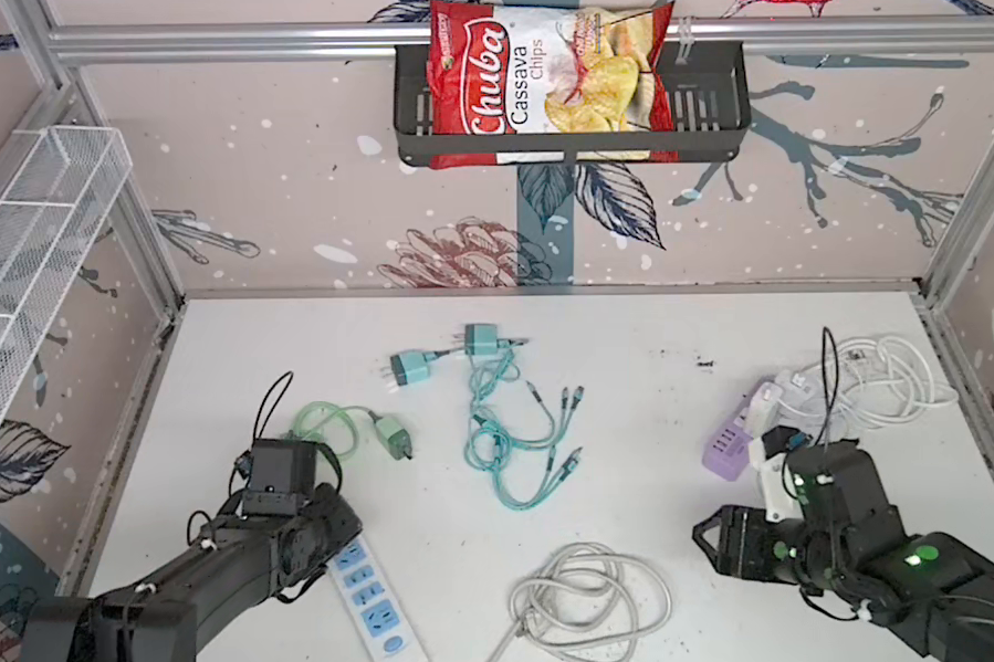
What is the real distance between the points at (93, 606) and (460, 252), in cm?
85.2
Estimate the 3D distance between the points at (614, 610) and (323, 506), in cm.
34.5
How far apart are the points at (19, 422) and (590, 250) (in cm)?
79.9
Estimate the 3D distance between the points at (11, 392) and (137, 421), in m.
0.439
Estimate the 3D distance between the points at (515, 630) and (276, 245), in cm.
69.0
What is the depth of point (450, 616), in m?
0.913
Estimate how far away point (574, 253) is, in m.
1.254
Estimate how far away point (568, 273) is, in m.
1.276
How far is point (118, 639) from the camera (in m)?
0.494
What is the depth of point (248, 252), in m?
1.241
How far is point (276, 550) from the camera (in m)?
0.666
